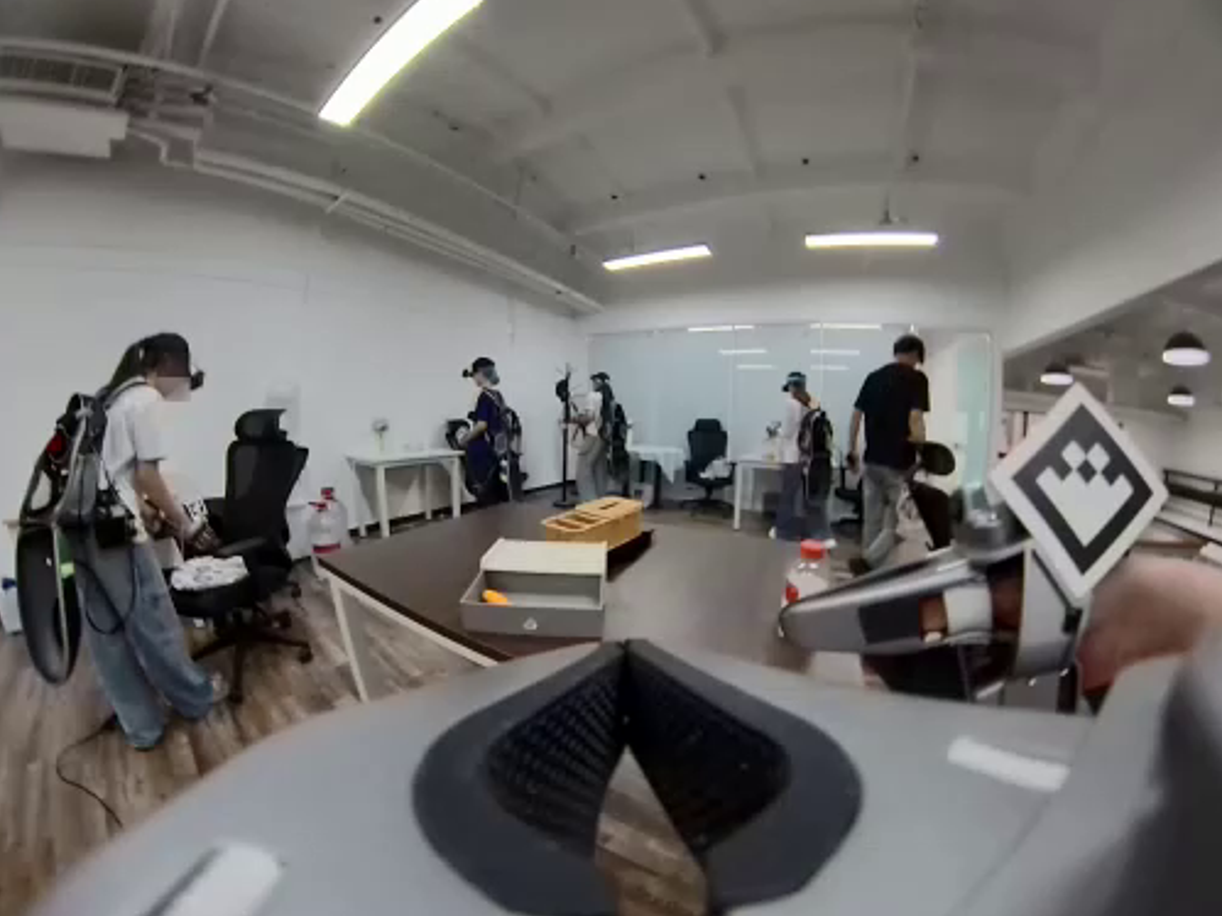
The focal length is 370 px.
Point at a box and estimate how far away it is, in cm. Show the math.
Pixel: (608, 520)
Opposite edges: (544, 522), (640, 522)
Span in pixels = 640 - 544 = 96 px
Physical span ≈ 26.6 cm
Depth = focal length * physical span / span in pixels = 370 * 26.6 / 96 = 102.5 cm
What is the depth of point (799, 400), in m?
3.04
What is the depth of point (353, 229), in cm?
247.5
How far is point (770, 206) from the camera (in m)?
3.25
